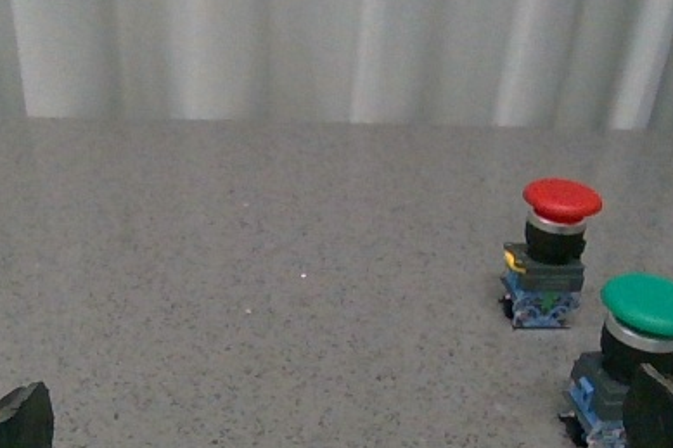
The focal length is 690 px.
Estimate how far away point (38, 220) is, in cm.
49.1
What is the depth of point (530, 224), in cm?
36.1
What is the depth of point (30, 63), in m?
0.661
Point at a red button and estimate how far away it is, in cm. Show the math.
Location: (564, 201)
Edges: (523, 195), (601, 208)
Apparent size = √((601 − 523)² + (208 − 195)²) = 79 px
Physical size ≈ 3.8 cm
Depth = focal length × physical size ÷ apparent size = 690 × 3.8 ÷ 79 = 33.2 cm
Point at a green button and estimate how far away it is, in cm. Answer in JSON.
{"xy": [649, 303], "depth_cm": 26.7}
